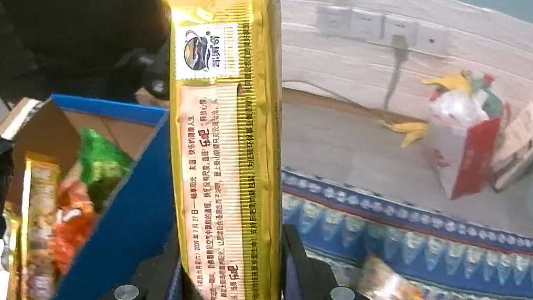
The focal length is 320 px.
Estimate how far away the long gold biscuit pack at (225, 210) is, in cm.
9.2
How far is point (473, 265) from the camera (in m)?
0.254
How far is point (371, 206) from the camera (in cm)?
31.6
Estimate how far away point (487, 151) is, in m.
0.560
